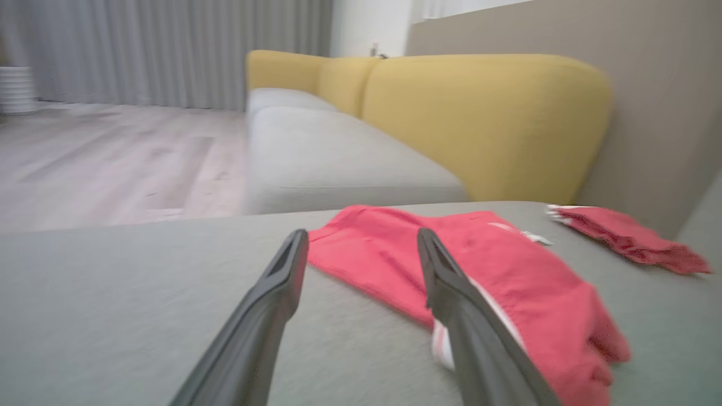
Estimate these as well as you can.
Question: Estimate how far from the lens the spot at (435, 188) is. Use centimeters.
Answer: 71.4

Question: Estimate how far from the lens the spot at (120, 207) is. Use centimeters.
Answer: 104.7

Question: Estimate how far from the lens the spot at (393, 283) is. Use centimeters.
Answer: 25.3

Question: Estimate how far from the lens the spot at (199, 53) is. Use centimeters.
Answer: 288.1

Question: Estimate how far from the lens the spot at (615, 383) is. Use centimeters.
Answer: 20.2

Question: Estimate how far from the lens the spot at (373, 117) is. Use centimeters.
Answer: 146.9

